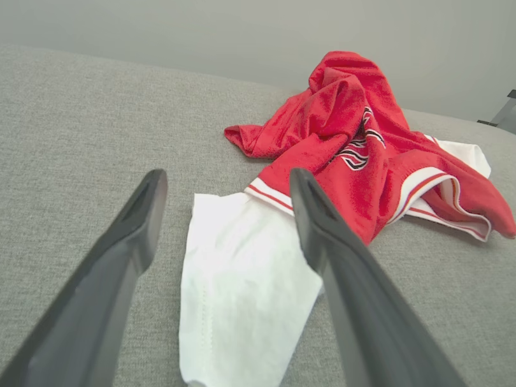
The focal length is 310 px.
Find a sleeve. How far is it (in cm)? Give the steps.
Pixel: (241, 283)
Opposite edges: (180, 293), (316, 299)
Span in pixels = sqrt((316 - 180)^2 + (299 - 293)^2) = 136 px
True span: about 7.2 cm
Distance from the camera = focal length * true span / span in pixels = 310 * 7.2 / 136 = 16.4 cm
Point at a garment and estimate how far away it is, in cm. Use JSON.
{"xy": [350, 143], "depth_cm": 28.7}
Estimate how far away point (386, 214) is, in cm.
22.1
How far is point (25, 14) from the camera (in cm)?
58.3
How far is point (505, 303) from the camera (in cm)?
22.3
